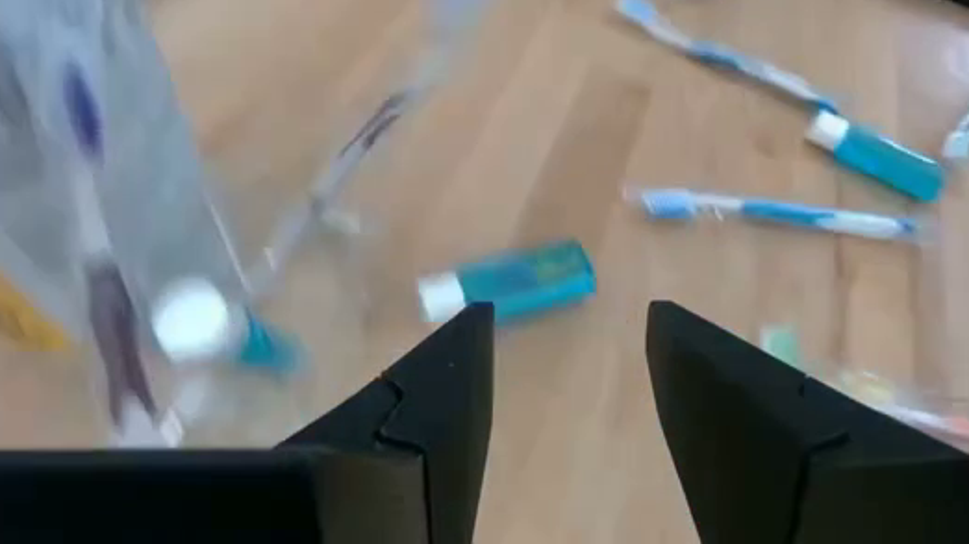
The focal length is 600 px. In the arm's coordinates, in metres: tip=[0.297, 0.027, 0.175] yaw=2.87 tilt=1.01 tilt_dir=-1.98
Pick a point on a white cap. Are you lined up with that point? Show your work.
White cap: at (440, 287)
Spot straight below the gripper: (449, 518)
Error right in the picture: about -0.013 m
Error up in the picture: about 0.098 m
Picture right, in the arm's axes = (cos(yaw), sin(yaw)) = (cos(2.87), sin(2.87)) = (-0.963, 0.268)
Picture up, in the arm's axes = (-sin(yaw), cos(yaw)) = (-0.268, -0.963)
Move = error right * picture right + error up * picture up = -0.013 * (-0.963, 0.268) + 0.098 * (-0.268, -0.963) = (-0.014, -0.098) m
Target = tip + move = (0.297, 0.027) + (-0.014, -0.098) = (0.283, -0.071) m
Distance to move = sqrt((-0.014)^2 + (-0.098)^2) = 0.099 m
Lined up (within 0.02 m)? 0.099 >= 0.02, so no
